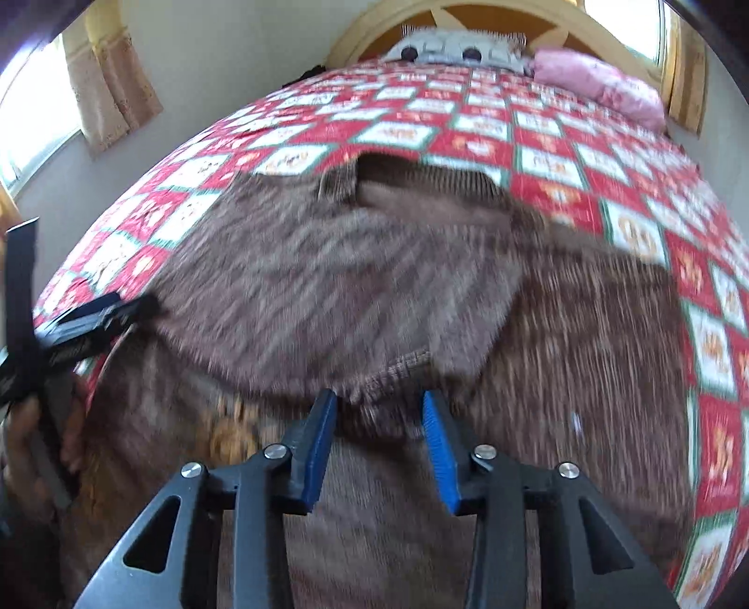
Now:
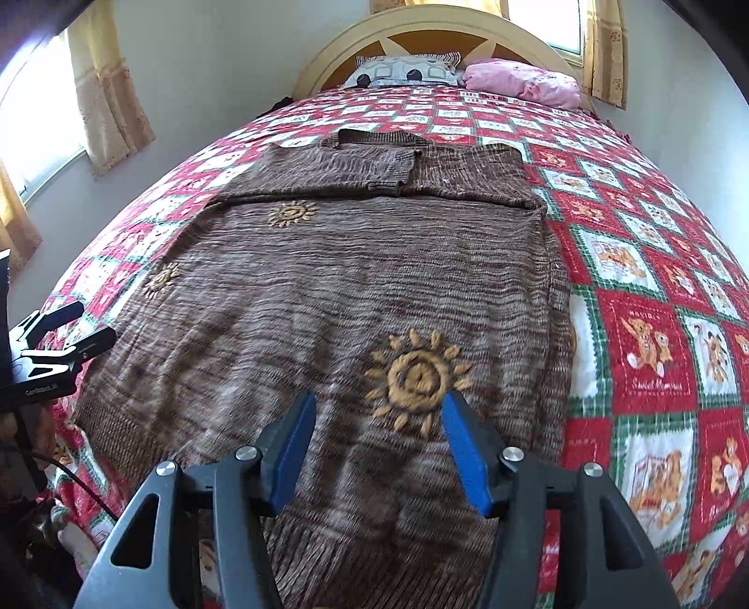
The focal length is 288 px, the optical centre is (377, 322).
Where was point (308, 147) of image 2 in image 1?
[303, 181]
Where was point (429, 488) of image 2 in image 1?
out of view
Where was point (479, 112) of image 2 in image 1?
[570, 126]
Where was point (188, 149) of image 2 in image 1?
[203, 120]
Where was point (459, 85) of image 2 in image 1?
[526, 73]
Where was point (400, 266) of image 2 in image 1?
out of view
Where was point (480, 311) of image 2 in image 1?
out of view
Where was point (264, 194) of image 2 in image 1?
[188, 357]
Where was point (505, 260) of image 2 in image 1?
out of view
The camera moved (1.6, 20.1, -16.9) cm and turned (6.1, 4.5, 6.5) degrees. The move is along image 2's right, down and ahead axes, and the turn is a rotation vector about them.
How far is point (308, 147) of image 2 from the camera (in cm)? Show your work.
In image 1: (303, 181)
Lens distortion: too large to triangulate
Depth ≈ 41.1 cm
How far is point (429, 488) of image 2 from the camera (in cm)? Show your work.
In image 1: out of view, so can't triangulate
Depth ≈ 10.7 cm
